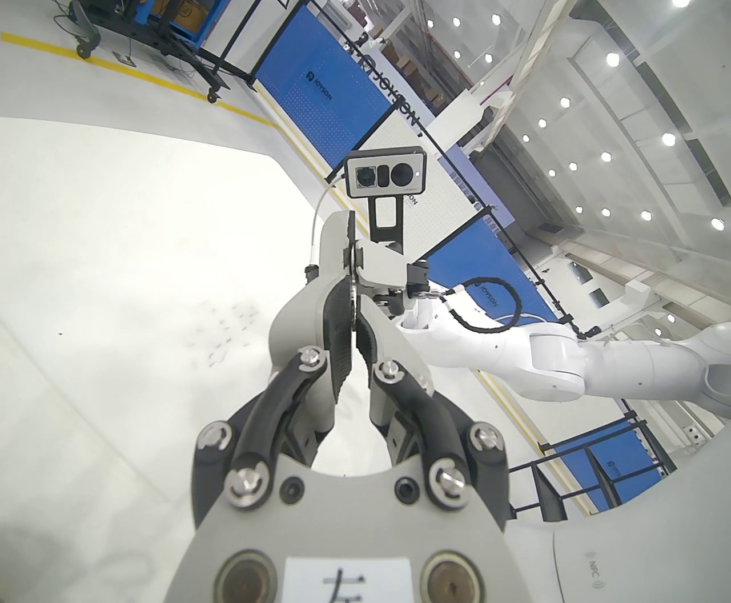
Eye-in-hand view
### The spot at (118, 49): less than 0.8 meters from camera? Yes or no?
No

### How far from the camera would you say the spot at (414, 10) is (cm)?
About 469.1 centimeters

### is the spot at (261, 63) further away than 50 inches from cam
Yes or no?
Yes

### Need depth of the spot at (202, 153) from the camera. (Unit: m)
About 0.475 meters

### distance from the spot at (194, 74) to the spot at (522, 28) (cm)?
About 463.4 centimeters

